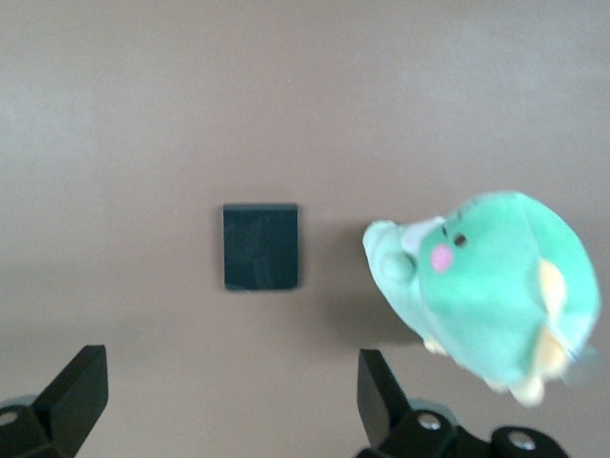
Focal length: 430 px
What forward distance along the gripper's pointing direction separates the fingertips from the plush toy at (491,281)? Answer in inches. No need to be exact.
Something like 4 inches.
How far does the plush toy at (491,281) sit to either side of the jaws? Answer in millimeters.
Something like 148 millimeters to the right.
